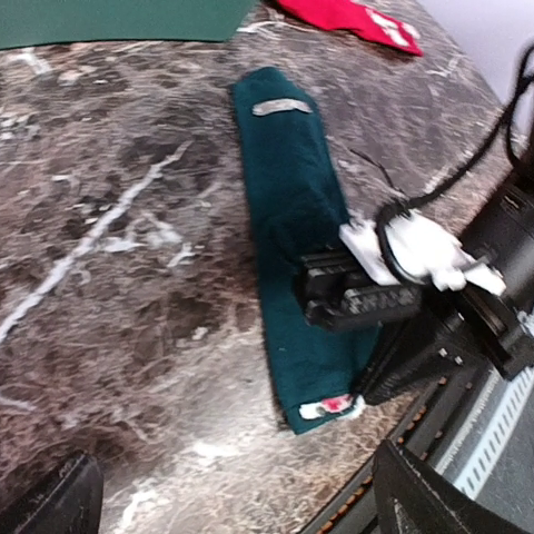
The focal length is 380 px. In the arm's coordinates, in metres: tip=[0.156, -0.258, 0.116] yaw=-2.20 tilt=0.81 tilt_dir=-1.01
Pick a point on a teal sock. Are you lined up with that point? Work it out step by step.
Teal sock: pixel (297, 205)
Spot straight below the gripper: (162, 429)
Gap right in the picture: about 0.078 m
Gap up in the picture: about 0.133 m
Picture right, in the arm's axes = (cos(yaw), sin(yaw)) = (cos(-2.20), sin(-2.20)) = (-0.589, -0.808)
Picture up, in the arm's axes = (-sin(yaw), cos(yaw)) = (0.808, -0.589)
Move = gap right * picture right + gap up * picture up = 0.078 * (-0.589, -0.808) + 0.133 * (0.808, -0.589) = (0.062, -0.141) m
Goal = tip + move = (0.156, -0.258) + (0.062, -0.141) = (0.218, -0.399) m
Length of the move = sqrt(0.062^2 + (-0.141)^2) = 0.154 m
Lined up (within 0.02 m)? 0.154 >= 0.02, so no
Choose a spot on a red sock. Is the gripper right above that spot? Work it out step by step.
Red sock: pixel (329, 16)
Spot straight below the gripper: (162, 429)
Gap right in the picture: about 0.154 m
Gap up in the picture: about 0.389 m
Picture right, in the arm's axes = (cos(yaw), sin(yaw)) = (cos(-2.20), sin(-2.20)) = (-0.589, -0.808)
Picture up, in the arm's axes = (-sin(yaw), cos(yaw)) = (0.808, -0.589)
Move = gap right * picture right + gap up * picture up = 0.154 * (-0.589, -0.808) + 0.389 * (0.808, -0.589) = (0.224, -0.354) m
Goal = tip + move = (0.156, -0.258) + (0.224, -0.354) = (0.380, -0.612) m
Length of the move = sqrt(0.224^2 + (-0.354)^2) = 0.419 m
Lined up (within 0.02 m)? 0.419 >= 0.02, so no
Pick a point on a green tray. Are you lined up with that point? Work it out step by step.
Green tray: pixel (2, 22)
Spot straight below the gripper: (162, 429)
Gap right in the picture: about -0.133 m
Gap up in the picture: about 0.239 m
Picture right, in the arm's axes = (cos(yaw), sin(yaw)) = (cos(-2.20), sin(-2.20)) = (-0.589, -0.808)
Picture up, in the arm's axes = (-sin(yaw), cos(yaw)) = (0.808, -0.589)
Move = gap right * picture right + gap up * picture up = -0.133 * (-0.589, -0.808) + 0.239 * (0.808, -0.589) = (0.271, -0.033) m
Goal = tip + move = (0.156, -0.258) + (0.271, -0.033) = (0.427, -0.291) m
Length of the move = sqrt(0.271^2 + (-0.033)^2) = 0.273 m
Lined up (within 0.02 m)? 0.273 >= 0.02, so no
